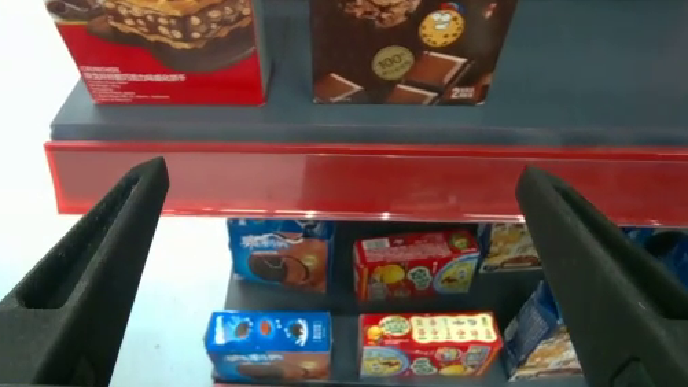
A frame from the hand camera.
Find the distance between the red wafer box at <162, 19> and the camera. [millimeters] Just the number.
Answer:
203
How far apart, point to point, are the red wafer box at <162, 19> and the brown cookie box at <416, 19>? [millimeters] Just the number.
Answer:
117
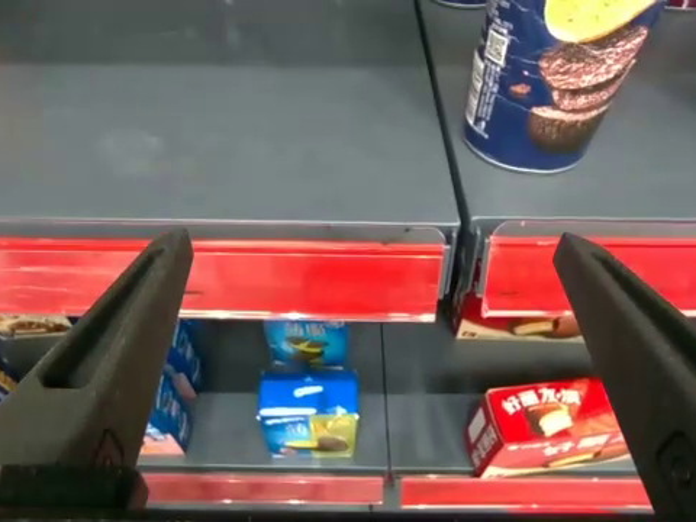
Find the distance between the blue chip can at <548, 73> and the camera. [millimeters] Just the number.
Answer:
210
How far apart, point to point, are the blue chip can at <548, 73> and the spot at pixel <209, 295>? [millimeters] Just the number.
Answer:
189
